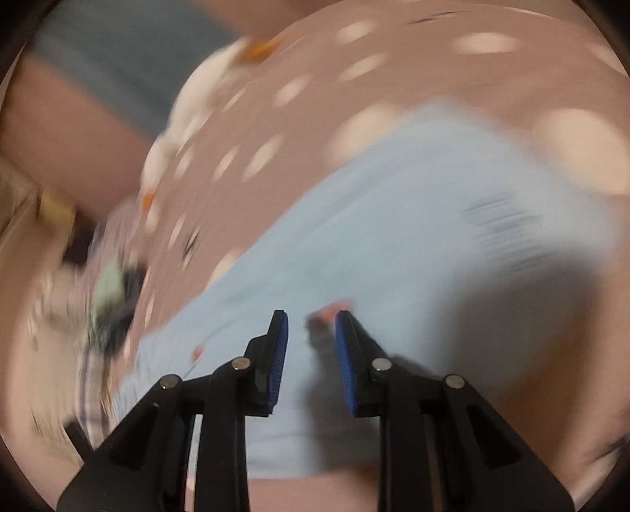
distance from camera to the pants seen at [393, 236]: 5.3 inches
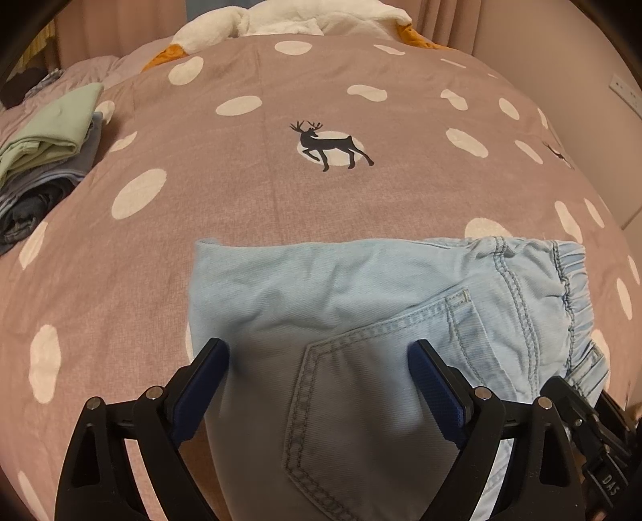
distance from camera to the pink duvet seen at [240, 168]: 7.9 inches
